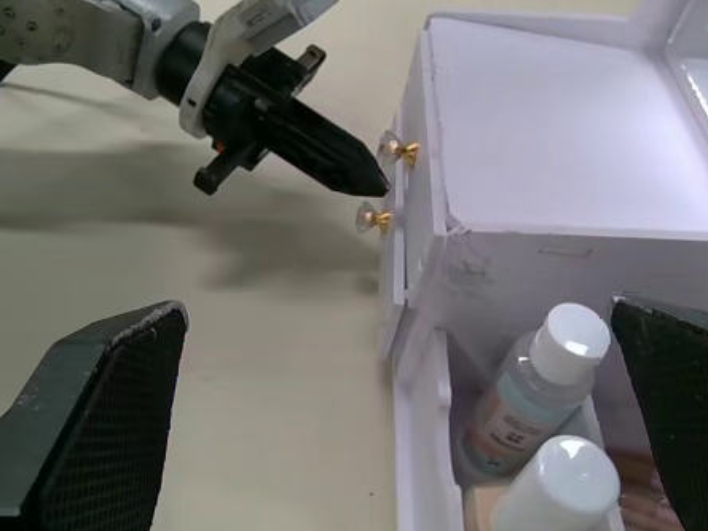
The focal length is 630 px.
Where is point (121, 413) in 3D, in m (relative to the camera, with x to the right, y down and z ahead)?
(-0.027, 0.018, 0.073)

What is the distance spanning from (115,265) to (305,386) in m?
0.126

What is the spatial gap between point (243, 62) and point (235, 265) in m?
0.110

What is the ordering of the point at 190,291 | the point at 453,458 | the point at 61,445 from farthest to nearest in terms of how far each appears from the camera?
1. the point at 190,291
2. the point at 453,458
3. the point at 61,445

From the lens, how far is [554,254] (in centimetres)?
23.2

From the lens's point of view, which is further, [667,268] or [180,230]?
[180,230]

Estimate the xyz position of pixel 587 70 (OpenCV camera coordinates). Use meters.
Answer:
(0.119, -0.099, 0.317)

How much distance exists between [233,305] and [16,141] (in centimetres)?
19.1

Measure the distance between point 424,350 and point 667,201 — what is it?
11.6 centimetres

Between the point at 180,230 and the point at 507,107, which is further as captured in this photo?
the point at 180,230

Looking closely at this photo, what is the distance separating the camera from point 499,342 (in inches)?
10.81

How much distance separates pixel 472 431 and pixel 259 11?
0.216m

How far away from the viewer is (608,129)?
28.4 cm

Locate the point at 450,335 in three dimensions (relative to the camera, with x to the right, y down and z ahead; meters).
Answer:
(0.042, 0.030, 0.271)

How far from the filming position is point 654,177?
26.3cm

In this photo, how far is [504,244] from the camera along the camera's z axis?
22.9 cm

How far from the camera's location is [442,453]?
9.22 inches

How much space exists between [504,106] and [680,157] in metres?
0.080

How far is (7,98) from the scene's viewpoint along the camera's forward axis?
41.9 cm

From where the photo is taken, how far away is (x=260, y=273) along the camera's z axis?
35.0 centimetres

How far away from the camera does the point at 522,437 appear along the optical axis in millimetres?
239

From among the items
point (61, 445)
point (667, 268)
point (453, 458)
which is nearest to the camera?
point (61, 445)

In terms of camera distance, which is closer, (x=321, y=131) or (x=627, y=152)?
(x=627, y=152)
